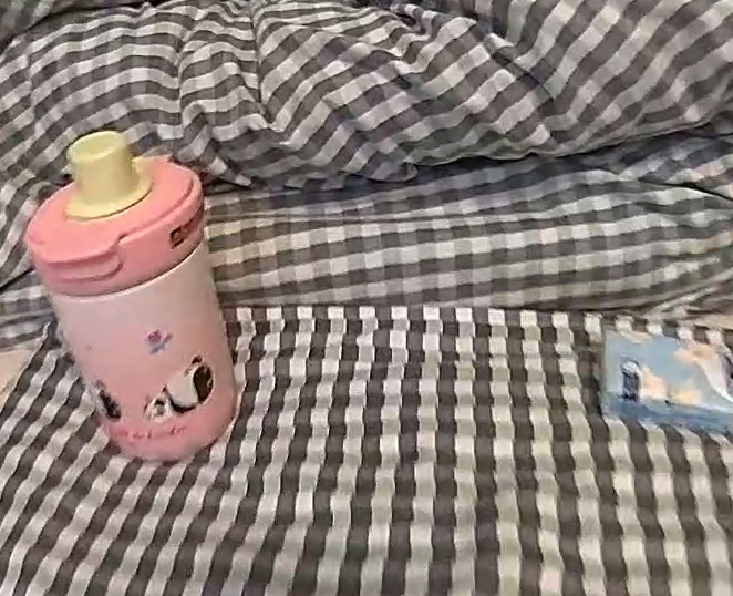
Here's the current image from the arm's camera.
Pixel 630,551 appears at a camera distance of 258 millimeters.
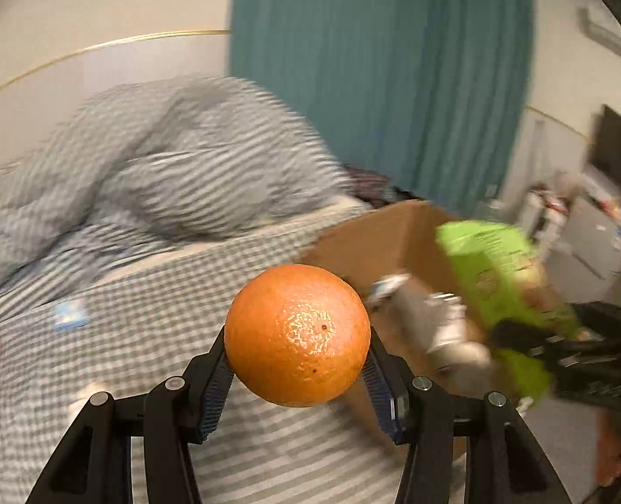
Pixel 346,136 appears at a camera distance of 1845 millimeters.
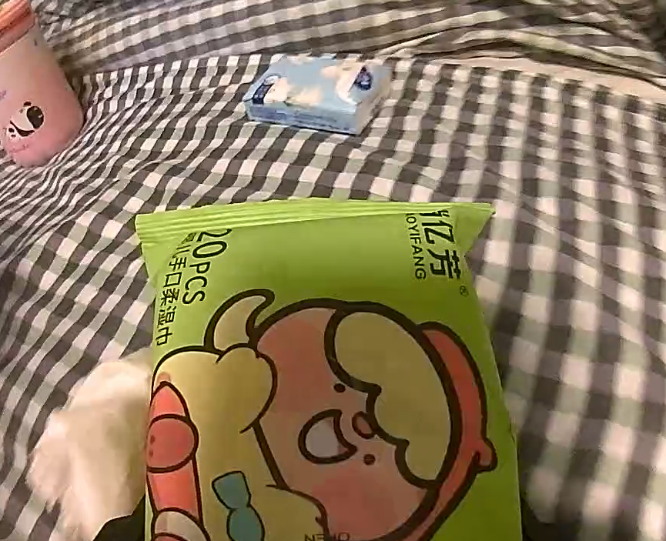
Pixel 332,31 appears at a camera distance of 313 millimeters.
